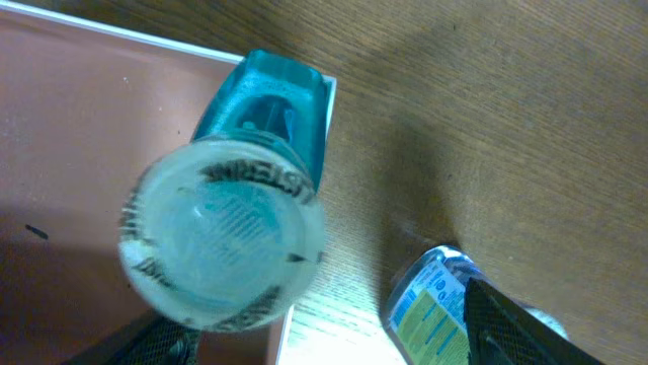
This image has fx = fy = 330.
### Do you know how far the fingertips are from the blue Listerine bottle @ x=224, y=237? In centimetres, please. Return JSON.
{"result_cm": 5.5}

